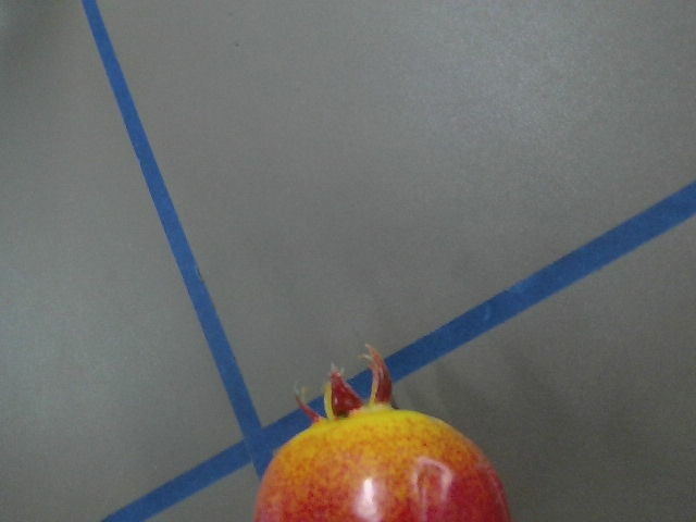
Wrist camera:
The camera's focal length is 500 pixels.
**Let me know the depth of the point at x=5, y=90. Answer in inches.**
About 13 in

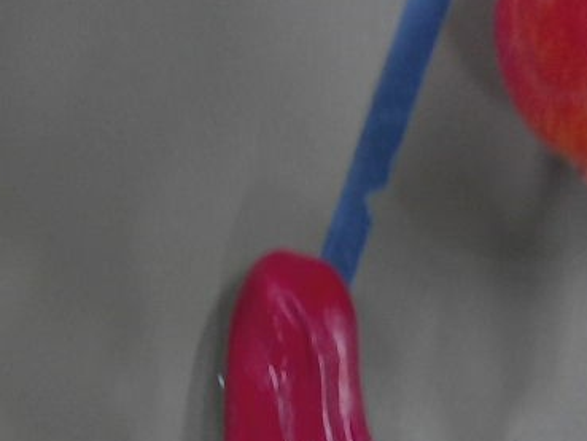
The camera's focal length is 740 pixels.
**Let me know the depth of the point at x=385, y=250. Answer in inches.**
About 7 in

